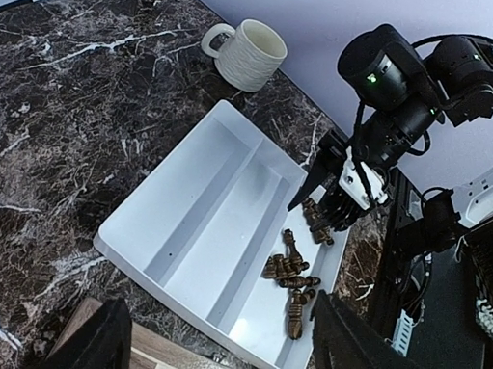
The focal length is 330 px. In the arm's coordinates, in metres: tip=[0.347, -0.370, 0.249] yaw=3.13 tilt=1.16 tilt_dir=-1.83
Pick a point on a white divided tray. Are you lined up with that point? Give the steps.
White divided tray: at (194, 234)
Spot straight below the gripper: (97, 338)
Error right in the image ~ 0.094 m
Error up in the image ~ 0.127 m
Image right, in the arm's axes = (cos(yaw), sin(yaw)) = (cos(3.13), sin(3.13)) = (-1.000, 0.012)
Image up, in the arm's axes = (-sin(yaw), cos(yaw)) = (-0.012, -1.000)
Move = error right * image right + error up * image up = 0.094 * (-1.000, 0.012) + 0.127 * (-0.012, -1.000) = (-0.096, -0.126) m
New position = tip + move = (0.347, -0.370) + (-0.096, -0.126) = (0.251, -0.496) m
Distance to move = sqrt((-0.096)**2 + (-0.126)**2) = 0.158 m
Lined up (within 0.02 m)? 0.158 >= 0.02, so no
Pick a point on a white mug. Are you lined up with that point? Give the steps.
White mug: at (254, 51)
Spot straight below the gripper: (97, 338)
Error right in the image ~ 0.146 m
Error up in the image ~ 0.398 m
Image right, in the arm's axes = (cos(yaw), sin(yaw)) = (cos(3.13), sin(3.13)) = (-1.000, 0.012)
Image up, in the arm's axes = (-sin(yaw), cos(yaw)) = (-0.012, -1.000)
Move = error right * image right + error up * image up = 0.146 * (-1.000, 0.012) + 0.398 * (-0.012, -1.000) = (-0.151, -0.396) m
New position = tip + move = (0.347, -0.370) + (-0.151, -0.396) = (0.196, -0.766) m
Distance to move = sqrt((-0.151)**2 + (-0.396)**2) = 0.424 m
Lined up (within 0.02 m)? 0.424 >= 0.02, so no
